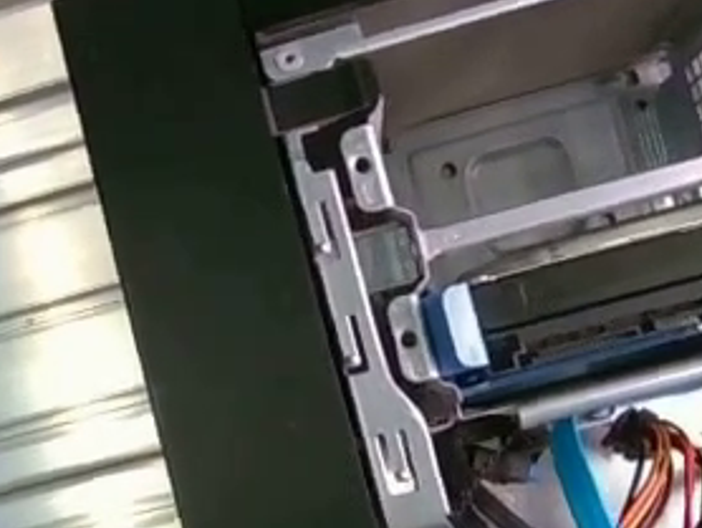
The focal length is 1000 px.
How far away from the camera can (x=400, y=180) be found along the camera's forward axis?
36.6cm

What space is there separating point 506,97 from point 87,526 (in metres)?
0.21

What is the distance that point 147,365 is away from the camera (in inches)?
7.34

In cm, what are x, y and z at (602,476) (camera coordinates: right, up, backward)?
(8.5, -7.3, -34.5)

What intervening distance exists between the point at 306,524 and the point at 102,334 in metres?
0.20

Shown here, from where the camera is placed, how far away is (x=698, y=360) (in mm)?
212

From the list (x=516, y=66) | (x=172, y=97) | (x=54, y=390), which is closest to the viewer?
(x=172, y=97)

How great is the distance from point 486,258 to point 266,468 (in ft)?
0.21

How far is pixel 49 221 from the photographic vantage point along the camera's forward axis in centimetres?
37.2

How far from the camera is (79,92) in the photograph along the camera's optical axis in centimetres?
19.4

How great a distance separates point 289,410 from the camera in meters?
0.18

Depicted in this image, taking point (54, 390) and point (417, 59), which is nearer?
point (417, 59)

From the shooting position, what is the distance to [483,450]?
12.67 inches

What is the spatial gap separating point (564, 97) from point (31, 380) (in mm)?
219

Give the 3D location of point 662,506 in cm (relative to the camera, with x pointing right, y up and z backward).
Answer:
(9.0, -7.1, -29.3)

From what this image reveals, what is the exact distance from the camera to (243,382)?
0.19m

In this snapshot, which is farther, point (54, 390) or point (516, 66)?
point (54, 390)

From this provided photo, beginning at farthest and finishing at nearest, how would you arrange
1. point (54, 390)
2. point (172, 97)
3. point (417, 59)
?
point (54, 390)
point (417, 59)
point (172, 97)

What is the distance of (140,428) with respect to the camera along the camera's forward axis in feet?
1.18

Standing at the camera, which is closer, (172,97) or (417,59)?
(172,97)

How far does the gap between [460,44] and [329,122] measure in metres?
0.09

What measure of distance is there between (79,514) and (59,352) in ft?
0.20

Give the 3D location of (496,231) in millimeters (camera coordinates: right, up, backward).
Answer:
(29, 6, -208)
